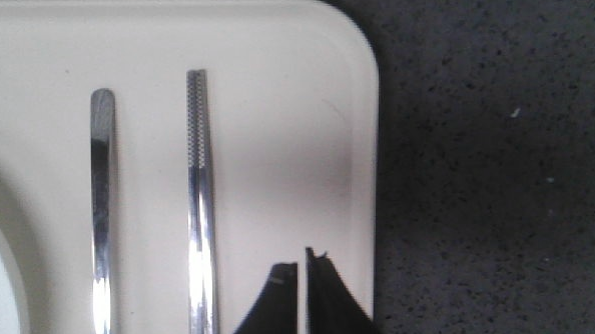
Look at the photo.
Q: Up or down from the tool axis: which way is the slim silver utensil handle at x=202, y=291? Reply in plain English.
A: In the gripper frame, pointing straight at the slim silver utensil handle at x=202, y=291 requires the gripper to move down.
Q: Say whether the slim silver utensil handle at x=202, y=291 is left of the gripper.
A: Yes.
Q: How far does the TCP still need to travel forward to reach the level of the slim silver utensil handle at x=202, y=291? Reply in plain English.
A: In the pointing direction, the distance still to close between the jaws and the slim silver utensil handle at x=202, y=291 is 8.4 centimeters.
